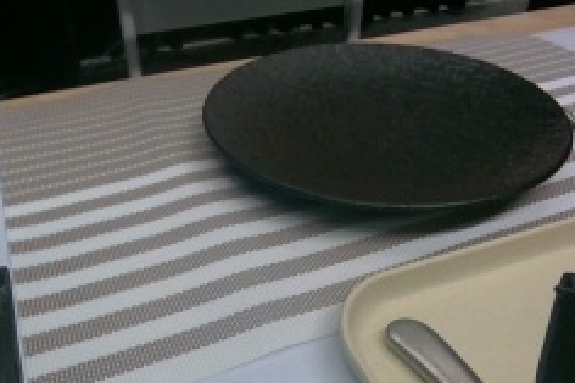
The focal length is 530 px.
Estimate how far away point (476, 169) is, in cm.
28.0
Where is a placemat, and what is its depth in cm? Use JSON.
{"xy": [183, 274], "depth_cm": 24.4}
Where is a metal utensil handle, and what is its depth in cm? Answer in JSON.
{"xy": [420, 347], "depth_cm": 19.8}
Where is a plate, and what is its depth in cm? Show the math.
Pixel: (378, 128)
Edge pixels: (205, 126), (568, 126)
Span in the image = 568 - 205 = 363 px
True span ≈ 20.1 cm
Distance from the camera = focal length × true span / span in the image = 530 × 20.1 / 363 = 29.3 cm
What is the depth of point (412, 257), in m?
0.248
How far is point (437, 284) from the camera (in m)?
0.226
